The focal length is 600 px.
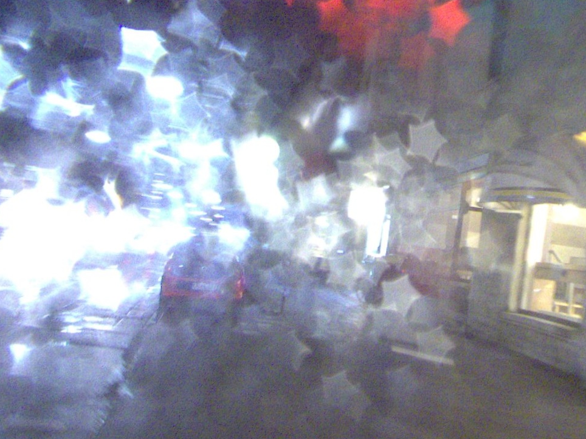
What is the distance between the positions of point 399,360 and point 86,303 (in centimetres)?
639

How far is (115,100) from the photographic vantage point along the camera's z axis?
5100 centimetres

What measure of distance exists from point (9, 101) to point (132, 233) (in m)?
12.4

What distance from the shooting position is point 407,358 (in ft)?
26.4

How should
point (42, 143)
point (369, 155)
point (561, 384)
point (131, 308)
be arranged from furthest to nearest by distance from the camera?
point (42, 143) → point (369, 155) → point (131, 308) → point (561, 384)

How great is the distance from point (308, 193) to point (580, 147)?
5377mm

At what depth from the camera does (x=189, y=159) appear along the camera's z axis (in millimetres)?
31864

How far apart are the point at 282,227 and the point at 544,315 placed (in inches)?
210

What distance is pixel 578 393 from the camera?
6874 millimetres

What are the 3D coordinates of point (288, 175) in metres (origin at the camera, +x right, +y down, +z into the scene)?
(-0.08, -0.85, 12.40)

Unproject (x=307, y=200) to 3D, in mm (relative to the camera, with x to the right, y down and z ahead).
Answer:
(326, -376, 12252)

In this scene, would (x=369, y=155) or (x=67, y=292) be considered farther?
(x=369, y=155)

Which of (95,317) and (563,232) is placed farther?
(563,232)

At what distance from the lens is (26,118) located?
47671 millimetres

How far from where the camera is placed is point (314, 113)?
12.2m

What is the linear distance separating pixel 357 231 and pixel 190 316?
549 inches

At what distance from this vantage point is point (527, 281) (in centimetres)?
1033

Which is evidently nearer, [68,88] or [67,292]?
[67,292]

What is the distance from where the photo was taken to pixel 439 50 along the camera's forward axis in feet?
6.19

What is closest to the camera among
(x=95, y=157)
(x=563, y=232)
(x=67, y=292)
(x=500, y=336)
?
(x=500, y=336)

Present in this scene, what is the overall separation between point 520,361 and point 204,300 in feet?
19.5

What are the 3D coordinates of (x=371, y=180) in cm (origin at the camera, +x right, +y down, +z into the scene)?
(305, -146, 2321)

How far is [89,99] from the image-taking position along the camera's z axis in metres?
51.6
